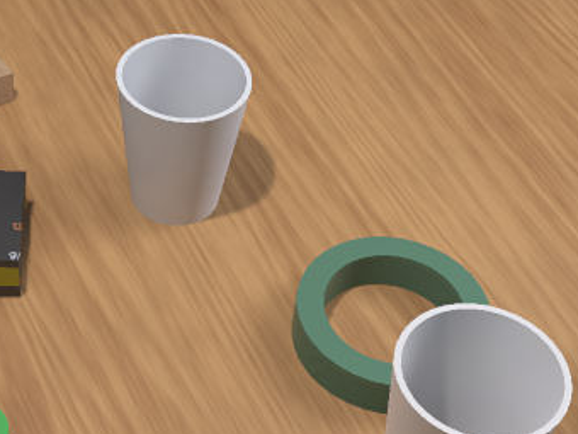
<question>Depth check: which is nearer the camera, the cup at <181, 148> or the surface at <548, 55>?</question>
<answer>the cup at <181, 148></answer>
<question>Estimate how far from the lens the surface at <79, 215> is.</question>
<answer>782 mm</answer>
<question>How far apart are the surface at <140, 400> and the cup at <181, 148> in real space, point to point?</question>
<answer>136 mm</answer>
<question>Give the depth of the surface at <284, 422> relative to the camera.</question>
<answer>696 mm</answer>
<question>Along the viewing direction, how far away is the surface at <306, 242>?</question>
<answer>788 mm</answer>
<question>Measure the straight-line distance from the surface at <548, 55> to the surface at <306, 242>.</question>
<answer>253 mm</answer>
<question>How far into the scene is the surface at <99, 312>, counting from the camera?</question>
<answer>733 mm</answer>
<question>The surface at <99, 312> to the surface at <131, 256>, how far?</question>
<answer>45 mm</answer>
